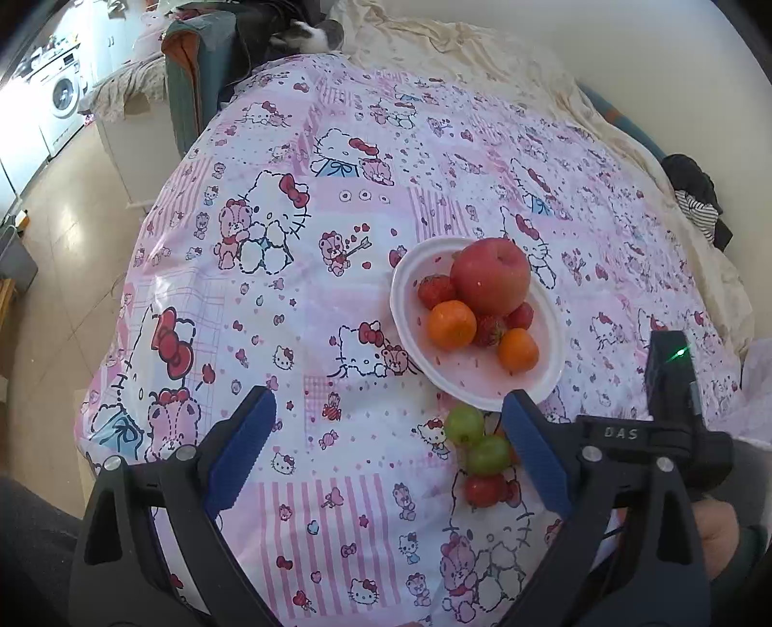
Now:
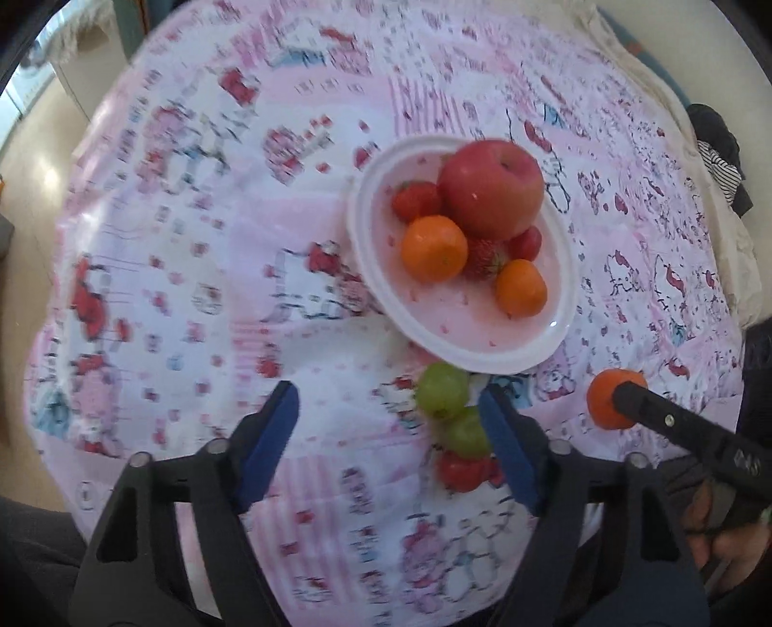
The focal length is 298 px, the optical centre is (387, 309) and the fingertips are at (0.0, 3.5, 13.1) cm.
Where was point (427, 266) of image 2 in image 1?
[447, 338]
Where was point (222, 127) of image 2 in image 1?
[284, 224]
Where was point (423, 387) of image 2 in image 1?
[450, 421]
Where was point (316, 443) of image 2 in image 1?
[372, 465]
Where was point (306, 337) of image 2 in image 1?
[361, 389]
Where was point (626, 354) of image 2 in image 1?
[615, 394]
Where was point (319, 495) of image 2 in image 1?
[374, 504]
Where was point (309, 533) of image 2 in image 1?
[366, 536]
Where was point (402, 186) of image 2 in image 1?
[425, 279]
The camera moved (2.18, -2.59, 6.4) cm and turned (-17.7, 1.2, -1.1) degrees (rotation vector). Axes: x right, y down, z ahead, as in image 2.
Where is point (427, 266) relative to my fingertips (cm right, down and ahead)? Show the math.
In image 1: (447, 338)
Lens distortion: small
Corrected for the turn = (447, 338) rotated by (17.7, -1.2, 1.1) degrees = (442, 246)
Parallax in y = 246 - 266 = -20 px
Pixels from centre = 246 - 309 = -63 px
Depth = (focal length * move down - pixels from centre * move ahead) / parallax = (298 * (-2.59) - (-63) * 6.4) / (-20) = (-771.82 - (-403.2)) / (-20) = -368.62 / (-20) = 18.4 cm
Right of the camera = (x - centre x) * depth / focal length = (427 - 387) * 18.4 / 298 = 2.5 cm
Down from the camera = (y - centre y) * depth / focal length = (266 - 309) * 18.4 / 298 = -2.7 cm
Offset = (right, down, depth) - fingertips = (2.5, -2.7, 18.4) - (0.0, 3.5, 13.1) = (2.5, -6.2, 5.3) cm
Would closing now pinch that exact spot? no
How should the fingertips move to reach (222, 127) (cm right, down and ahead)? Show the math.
In image 1: (284, 224)
Lens distortion: too large to triangulate
Estimated depth ≈ 17.1 cm
Right of the camera ≈ -12.7 cm
Down from the camera ≈ -14.0 cm
Offset = (right, down, depth) - fingertips = (-12.7, -14.0, 17.1) - (0.0, 3.5, 13.1) = (-12.7, -17.5, 4.0) cm
Would closing now pinch that exact spot? no
